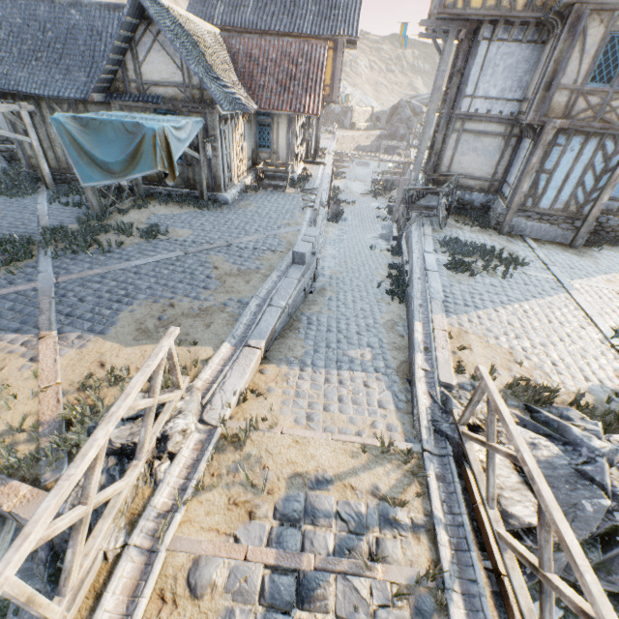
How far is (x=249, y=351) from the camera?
581cm

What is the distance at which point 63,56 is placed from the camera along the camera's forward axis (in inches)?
472

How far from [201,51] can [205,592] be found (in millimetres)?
16264

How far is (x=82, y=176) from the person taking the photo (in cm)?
971

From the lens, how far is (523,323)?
7.57 m

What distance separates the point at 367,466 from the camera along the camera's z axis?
421 centimetres

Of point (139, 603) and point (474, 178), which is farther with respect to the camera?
point (474, 178)

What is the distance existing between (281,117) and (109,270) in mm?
12382

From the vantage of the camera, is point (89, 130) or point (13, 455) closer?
point (13, 455)

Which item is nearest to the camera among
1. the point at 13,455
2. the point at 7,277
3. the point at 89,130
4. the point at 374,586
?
the point at 374,586

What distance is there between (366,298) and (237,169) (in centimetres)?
958

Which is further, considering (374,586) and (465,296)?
(465,296)

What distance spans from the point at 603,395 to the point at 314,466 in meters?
5.69

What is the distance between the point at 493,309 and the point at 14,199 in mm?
16970

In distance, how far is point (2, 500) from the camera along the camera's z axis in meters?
3.59

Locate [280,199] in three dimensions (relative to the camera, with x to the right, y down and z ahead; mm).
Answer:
(-1342, -5165, 14562)

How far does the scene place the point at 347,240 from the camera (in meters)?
17.6

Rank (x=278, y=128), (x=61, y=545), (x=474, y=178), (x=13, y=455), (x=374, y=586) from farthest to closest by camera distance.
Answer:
(x=278, y=128)
(x=474, y=178)
(x=13, y=455)
(x=61, y=545)
(x=374, y=586)

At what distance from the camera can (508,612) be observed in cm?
307

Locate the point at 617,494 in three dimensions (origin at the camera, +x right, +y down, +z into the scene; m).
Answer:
(4.19, 2.52, 4.21)

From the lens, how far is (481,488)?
3.81m

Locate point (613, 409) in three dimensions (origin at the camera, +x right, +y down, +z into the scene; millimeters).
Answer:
(5064, 1666, 5152)

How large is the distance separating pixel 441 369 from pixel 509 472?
1896mm
